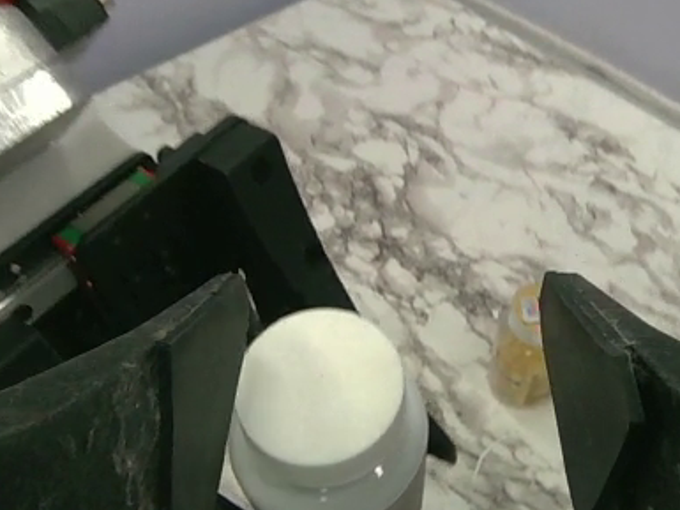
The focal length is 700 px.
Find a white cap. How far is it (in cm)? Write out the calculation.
Location: (322, 383)
Edges: (319, 309), (319, 484)
Size in pixels = 484 − 309 = 175 px
Physical size ≈ 4.0 cm
Distance = focal length × physical size / size in pixels = 700 × 4.0 / 175 = 16.0 cm
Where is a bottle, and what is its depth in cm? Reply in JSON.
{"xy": [329, 427], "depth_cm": 15.2}
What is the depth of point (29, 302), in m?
0.17
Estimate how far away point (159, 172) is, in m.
0.19
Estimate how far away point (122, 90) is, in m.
0.71
